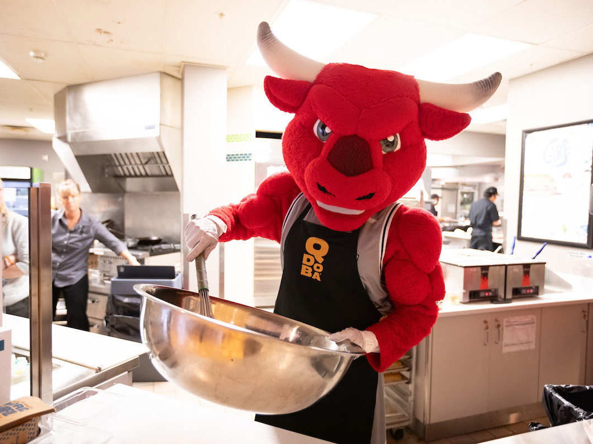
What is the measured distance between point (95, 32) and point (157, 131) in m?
1.08

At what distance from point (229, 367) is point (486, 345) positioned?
2.38 m

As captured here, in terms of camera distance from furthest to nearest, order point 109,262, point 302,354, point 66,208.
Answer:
point 109,262, point 66,208, point 302,354

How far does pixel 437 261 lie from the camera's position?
3.58 ft

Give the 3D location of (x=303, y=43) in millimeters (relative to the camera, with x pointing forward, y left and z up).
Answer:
(3235, -60, 1475)

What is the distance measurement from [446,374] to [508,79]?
3.13 metres

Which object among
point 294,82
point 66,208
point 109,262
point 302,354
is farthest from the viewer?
point 109,262

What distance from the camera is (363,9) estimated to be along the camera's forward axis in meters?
2.59

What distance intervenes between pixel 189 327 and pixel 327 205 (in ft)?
1.72

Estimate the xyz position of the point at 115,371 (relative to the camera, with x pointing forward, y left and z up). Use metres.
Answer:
(1.28, 0.59, -0.49)

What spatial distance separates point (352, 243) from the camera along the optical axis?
44.2 inches

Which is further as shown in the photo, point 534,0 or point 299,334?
point 534,0

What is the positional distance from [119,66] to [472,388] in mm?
4029

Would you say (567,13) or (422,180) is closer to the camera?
(567,13)

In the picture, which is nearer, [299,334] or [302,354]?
[302,354]

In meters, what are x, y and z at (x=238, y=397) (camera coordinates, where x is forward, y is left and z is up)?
(0.72, 0.11, -0.32)

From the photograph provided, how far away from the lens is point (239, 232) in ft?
4.03

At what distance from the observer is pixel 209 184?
12.8 feet

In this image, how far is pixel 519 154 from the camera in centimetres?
391

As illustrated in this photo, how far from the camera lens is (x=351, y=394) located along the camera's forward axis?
1223mm

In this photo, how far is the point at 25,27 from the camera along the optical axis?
2.92m

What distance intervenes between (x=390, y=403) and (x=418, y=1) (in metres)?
2.61

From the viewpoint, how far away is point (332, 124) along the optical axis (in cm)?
100
